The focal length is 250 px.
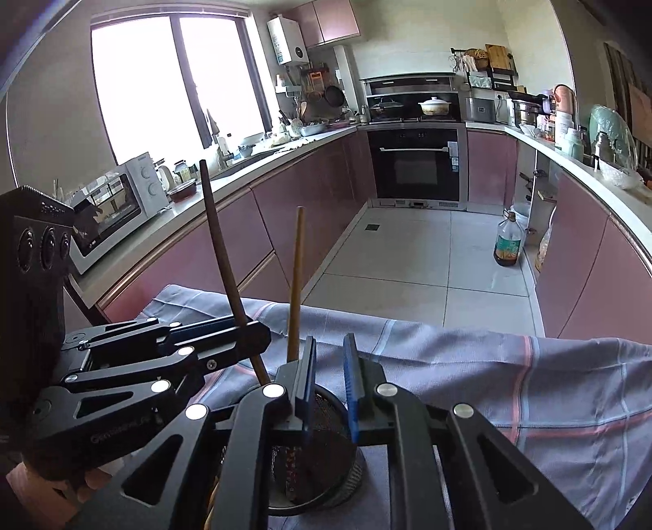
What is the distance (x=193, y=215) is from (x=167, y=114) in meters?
1.03

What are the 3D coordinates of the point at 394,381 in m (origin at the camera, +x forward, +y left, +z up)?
(0.224, -0.065, -0.096)

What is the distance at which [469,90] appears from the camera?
1.51 metres

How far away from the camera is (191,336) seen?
4.89 inches

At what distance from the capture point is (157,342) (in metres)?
0.12

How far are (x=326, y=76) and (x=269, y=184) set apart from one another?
6.366 feet

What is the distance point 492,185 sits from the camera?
5.373 feet

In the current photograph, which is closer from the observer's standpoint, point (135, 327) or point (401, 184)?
point (135, 327)

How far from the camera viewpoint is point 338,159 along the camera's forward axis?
1.64 m

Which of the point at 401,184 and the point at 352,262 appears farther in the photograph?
the point at 401,184

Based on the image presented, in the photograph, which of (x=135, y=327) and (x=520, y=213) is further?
(x=520, y=213)

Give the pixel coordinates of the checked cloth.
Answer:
[509, 375]

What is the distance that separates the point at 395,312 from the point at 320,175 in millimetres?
920

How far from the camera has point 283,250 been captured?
118.5 centimetres

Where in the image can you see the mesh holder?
(326, 461)

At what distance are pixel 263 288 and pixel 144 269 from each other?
0.55 meters

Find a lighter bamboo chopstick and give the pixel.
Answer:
(296, 281)

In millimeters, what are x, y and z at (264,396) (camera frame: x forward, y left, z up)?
(71, 20, -36)

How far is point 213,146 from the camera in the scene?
48.25 inches

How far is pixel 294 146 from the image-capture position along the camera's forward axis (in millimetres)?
1272
